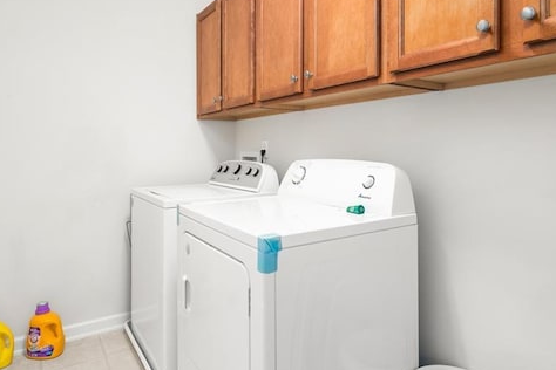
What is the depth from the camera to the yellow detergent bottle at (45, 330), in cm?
211.5
